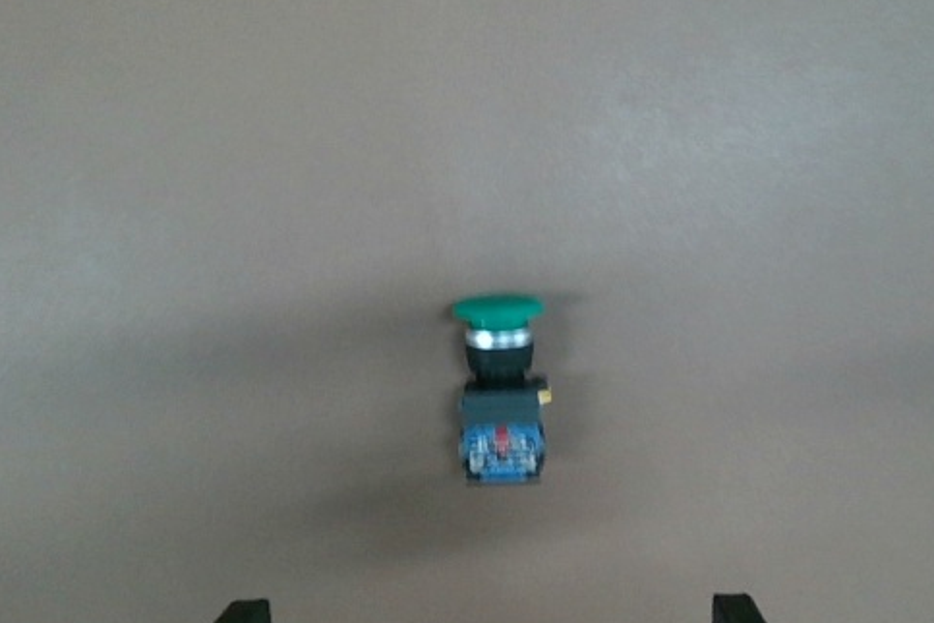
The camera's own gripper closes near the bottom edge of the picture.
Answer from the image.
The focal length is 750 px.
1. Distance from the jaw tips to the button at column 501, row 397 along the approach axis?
Approximately 15.3 cm.
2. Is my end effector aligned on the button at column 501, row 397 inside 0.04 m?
Yes.
